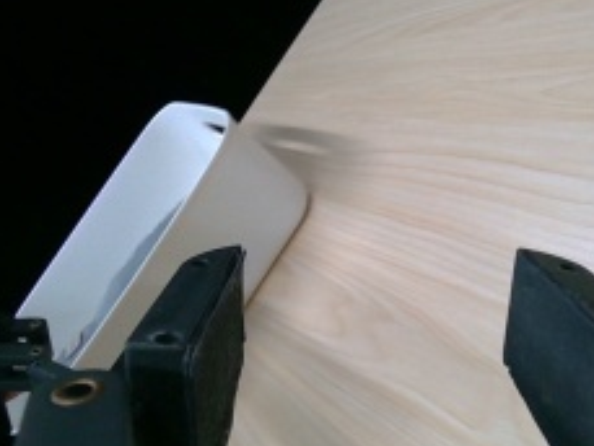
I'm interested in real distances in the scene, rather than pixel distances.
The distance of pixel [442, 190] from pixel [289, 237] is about 14 cm.
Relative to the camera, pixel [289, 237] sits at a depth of 44 cm.
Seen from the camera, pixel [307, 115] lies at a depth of 55 cm.
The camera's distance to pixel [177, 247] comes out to 38 cm.
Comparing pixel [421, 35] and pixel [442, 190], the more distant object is pixel [421, 35].
